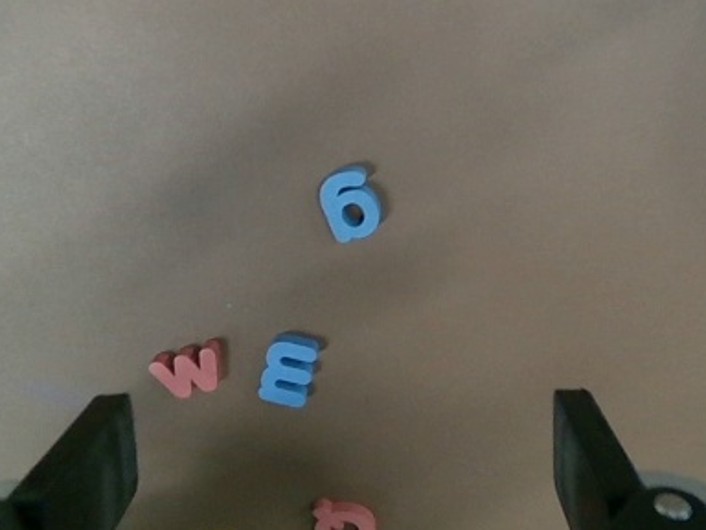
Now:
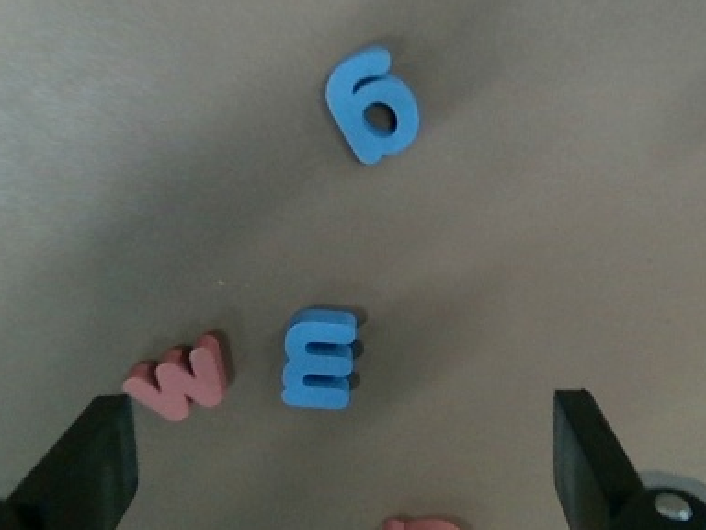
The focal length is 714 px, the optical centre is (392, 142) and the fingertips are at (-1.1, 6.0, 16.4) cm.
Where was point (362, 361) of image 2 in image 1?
[319, 376]
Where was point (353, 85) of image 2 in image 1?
[339, 190]
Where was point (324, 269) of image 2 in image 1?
[302, 307]
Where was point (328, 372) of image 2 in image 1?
[293, 380]
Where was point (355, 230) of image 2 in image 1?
[327, 284]
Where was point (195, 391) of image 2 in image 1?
[199, 378]
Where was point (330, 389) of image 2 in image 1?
[292, 392]
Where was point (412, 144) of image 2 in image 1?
[373, 234]
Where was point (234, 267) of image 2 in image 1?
[240, 296]
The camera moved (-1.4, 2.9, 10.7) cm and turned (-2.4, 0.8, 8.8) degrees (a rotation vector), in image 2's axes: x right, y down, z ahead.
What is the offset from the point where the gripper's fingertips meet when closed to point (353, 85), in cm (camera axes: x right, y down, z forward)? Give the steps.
Match in image 1: (339, 190)
Lens distortion: small
With the camera's turn undone = (339, 190) rotated by (2.4, -0.8, -8.8) degrees = (335, 168)
Shift in y = 168 - 85 = 83 px
Pixels from centre = 168 - 142 = 26 px
Depth = (focal length × move down - pixels from centre × move ahead) / shift = (714 × 2.9 - 26 × 10.7) / 83 = (2070.6 - 278.2) / 83 = 1792.4 / 83 = 21.6 cm
Right of the camera = (x - centre x) × depth / focal length = (353 - 392) × 21.6 / 714 = -1.2 cm
Down from the camera = (y - centre y) × depth / focal length = (85 - 142) × 21.6 / 714 = -1.7 cm
Offset = (right, down, depth) - fingertips = (-1.2, -1.7, 21.6) - (-1.1, 6.0, 16.4) = (-0.1, -7.7, 5.2) cm
Between the fingers? no
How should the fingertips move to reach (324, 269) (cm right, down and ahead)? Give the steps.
Match in image 1: (302, 307)
Lens distortion: small
With the camera's turn undone = (302, 307) rotated by (2.4, -0.8, -8.8) degrees = (317, 289)
Shift in y = 289 - 269 = 20 px
Pixels from centre = 289 - 142 = 147 px
Depth = (focal length × move down - pixels from centre × move ahead) / shift = (714 × 2.9 - 147 × 10.7) / 20 = (2070.6 - 1572.9) / 20 = 497.7 / 20 = 24.9 cm
Right of the camera = (x - centre x) × depth / focal length = (324 - 392) × 24.9 / 714 = -2.4 cm
Down from the camera = (y - centre y) × depth / focal length = (269 - 142) × 24.9 / 714 = 4.4 cm
Offset = (right, down, depth) - fingertips = (-2.4, 4.4, 24.9) - (-1.1, 6.0, 16.4) = (-1.3, -1.6, 8.5) cm
Between the fingers? no
